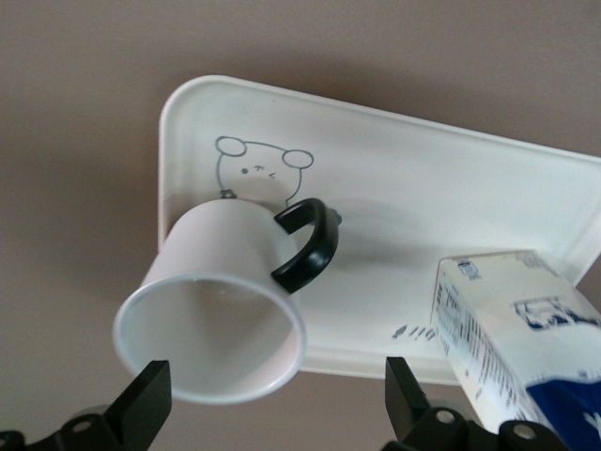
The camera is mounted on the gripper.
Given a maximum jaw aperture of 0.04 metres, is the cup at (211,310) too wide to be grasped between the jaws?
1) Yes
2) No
1) Yes
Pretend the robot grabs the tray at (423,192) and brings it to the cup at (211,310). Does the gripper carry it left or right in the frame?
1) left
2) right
1) left
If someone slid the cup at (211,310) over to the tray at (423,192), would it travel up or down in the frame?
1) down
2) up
2) up
